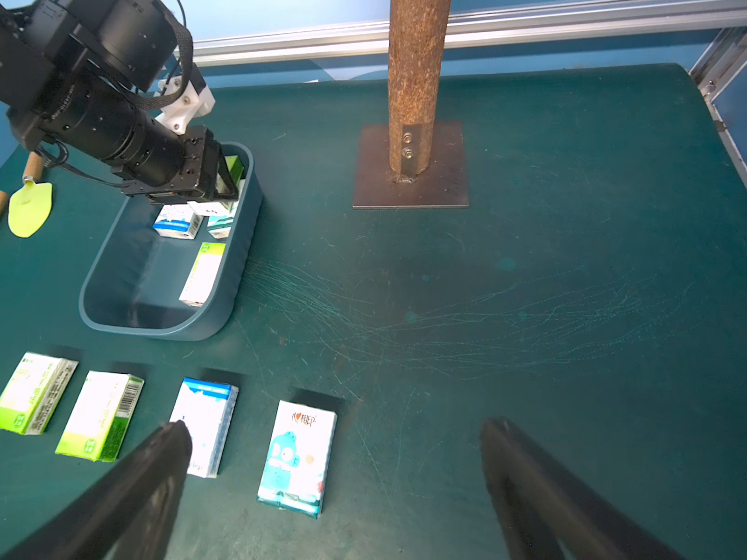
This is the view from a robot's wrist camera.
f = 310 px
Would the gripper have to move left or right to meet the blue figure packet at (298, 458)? Looks like left.
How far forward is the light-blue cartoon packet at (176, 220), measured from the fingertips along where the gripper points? The light-blue cartoon packet at (176, 220): 13.4 inches.
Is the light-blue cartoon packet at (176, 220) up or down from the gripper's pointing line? Go down.
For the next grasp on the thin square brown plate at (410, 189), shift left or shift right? Should be right.
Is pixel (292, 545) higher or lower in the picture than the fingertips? In the picture, pixel (292, 545) appears lower than the fingertips.
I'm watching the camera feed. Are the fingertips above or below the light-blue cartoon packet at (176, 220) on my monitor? The fingertips appear below the light-blue cartoon packet at (176, 220) in the camera image.
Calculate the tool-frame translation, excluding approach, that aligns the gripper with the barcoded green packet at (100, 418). To line the gripper up with the barcoded green packet at (100, 418) in its own frame, it should move 9.2 inches to the left and 7.2 inches down.
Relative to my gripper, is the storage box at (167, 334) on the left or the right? The answer is left.
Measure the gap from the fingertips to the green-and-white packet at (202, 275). The green-and-white packet at (202, 275) is 12.7 inches away.
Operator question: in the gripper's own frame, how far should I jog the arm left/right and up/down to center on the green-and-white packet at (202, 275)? You'd move 6.0 inches to the left and 3.5 inches down.
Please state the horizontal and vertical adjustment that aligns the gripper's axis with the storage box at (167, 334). To center the storage box at (167, 334) on the tool axis, the gripper moves 6.2 inches to the left and 4.1 inches down.
